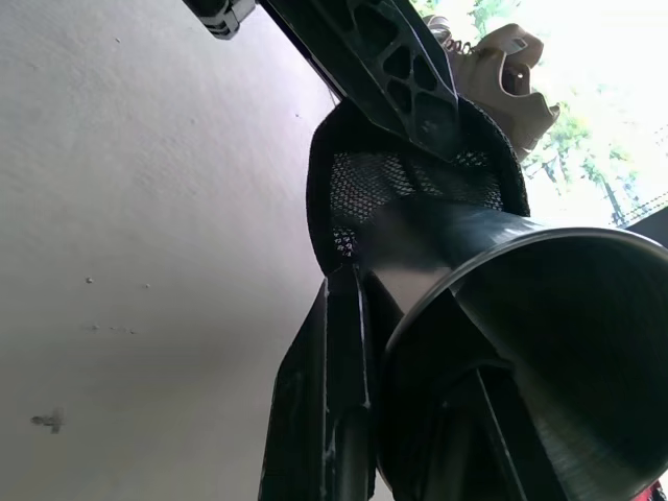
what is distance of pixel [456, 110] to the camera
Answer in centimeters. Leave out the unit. 10.6
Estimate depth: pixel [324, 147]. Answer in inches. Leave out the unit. 4.8
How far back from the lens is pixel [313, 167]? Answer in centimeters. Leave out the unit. 12.4
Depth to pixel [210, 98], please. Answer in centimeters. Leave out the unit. 25.3
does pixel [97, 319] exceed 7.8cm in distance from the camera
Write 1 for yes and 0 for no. 1
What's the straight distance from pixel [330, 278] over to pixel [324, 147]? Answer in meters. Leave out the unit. 0.057
